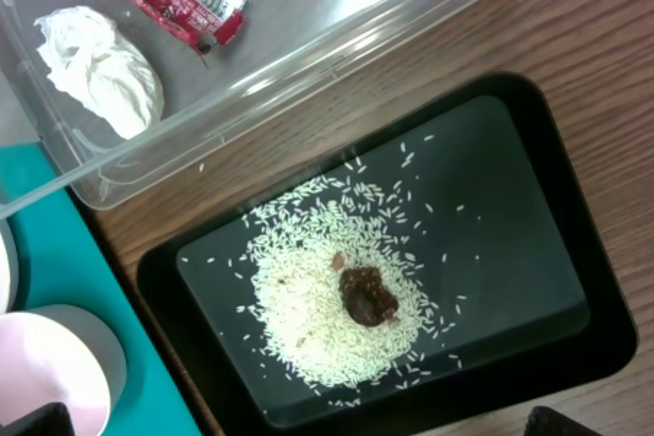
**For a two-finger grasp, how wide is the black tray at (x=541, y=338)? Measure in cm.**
Probably around 19.4 cm.

